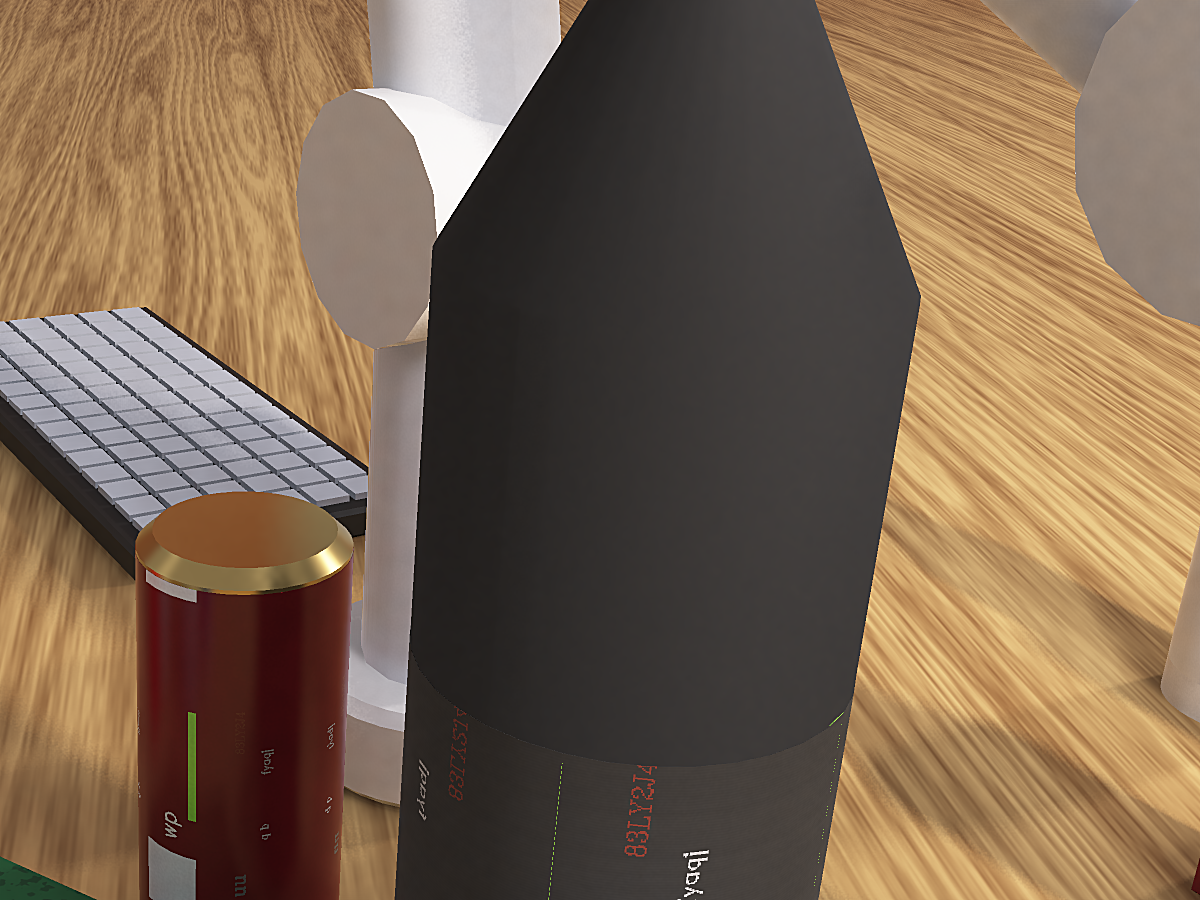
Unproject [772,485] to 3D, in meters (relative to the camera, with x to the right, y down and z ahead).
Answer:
(0.028, 0.006, 0.269)

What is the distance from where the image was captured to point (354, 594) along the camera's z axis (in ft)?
2.195

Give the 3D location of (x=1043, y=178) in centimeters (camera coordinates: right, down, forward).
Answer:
(44.0, -27.0, 163.3)

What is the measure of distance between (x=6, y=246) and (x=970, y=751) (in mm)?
752

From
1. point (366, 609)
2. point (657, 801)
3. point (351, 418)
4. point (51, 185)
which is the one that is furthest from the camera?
point (51, 185)

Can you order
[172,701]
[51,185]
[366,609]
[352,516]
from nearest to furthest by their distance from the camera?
1. [172,701]
2. [366,609]
3. [352,516]
4. [51,185]

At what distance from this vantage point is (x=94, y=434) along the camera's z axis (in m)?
0.755

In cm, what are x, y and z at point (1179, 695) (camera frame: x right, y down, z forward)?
(22.6, 9.6, 64.2)

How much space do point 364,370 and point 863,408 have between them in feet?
2.201

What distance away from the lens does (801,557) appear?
0.278 m

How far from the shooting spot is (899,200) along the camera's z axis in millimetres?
1473

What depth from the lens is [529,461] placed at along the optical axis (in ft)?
0.889

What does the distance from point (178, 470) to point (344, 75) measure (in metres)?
1.162

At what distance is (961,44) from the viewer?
2605 millimetres

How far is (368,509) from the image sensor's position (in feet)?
1.764

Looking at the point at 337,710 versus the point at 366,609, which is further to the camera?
the point at 366,609

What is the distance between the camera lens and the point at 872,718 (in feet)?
2.018

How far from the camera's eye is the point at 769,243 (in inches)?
10.25

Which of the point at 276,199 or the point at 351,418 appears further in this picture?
the point at 276,199

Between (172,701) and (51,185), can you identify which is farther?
(51,185)

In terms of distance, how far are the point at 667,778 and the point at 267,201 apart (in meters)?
1.036

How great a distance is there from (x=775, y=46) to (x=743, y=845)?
0.460 ft

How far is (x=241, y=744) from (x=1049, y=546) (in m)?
0.486
